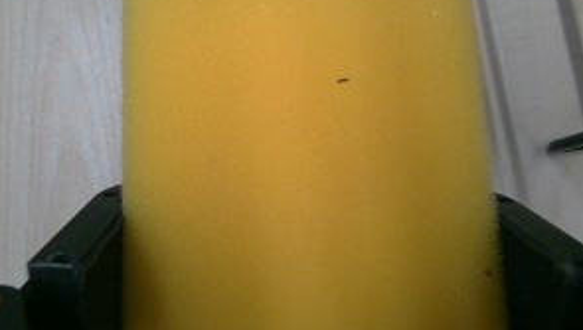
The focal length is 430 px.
Pick the farther one: the spot at (453, 70) or the spot at (489, 101). Answer: The spot at (489, 101)
Pick the farther one: the spot at (483, 62) or the spot at (224, 168). Answer: The spot at (483, 62)
Pick the farther one: the spot at (70, 180) or the spot at (319, 34). Answer: The spot at (70, 180)
I'm checking: the spot at (190, 109) further than 3 centimetres from the camera? Answer: Yep
Could you work out the distance between the spot at (190, 109) and the spot at (70, 180)? A rough figure will do. Answer: Approx. 11 centimetres
Estimate the distance that separates the spot at (319, 34) and the spot at (453, 70). A rough figure will do. Answer: Approx. 2 centimetres
